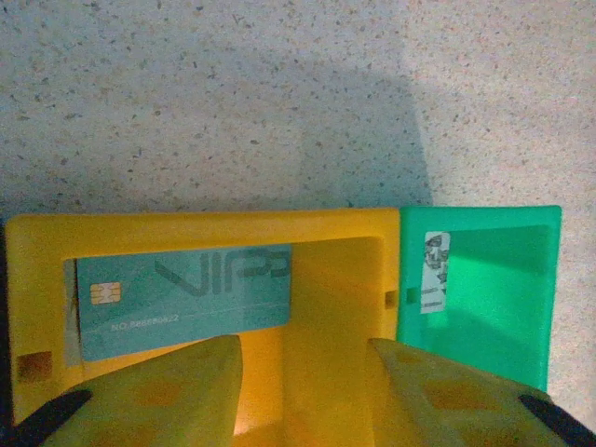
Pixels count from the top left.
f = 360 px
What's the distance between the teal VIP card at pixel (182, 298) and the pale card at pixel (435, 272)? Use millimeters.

164 mm.

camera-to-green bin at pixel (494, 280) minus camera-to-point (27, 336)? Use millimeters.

141 mm.

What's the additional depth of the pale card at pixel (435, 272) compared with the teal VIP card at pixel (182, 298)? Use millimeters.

76 mm.

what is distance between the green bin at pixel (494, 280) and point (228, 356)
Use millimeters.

197 mm.

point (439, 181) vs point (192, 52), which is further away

Point (439, 181).

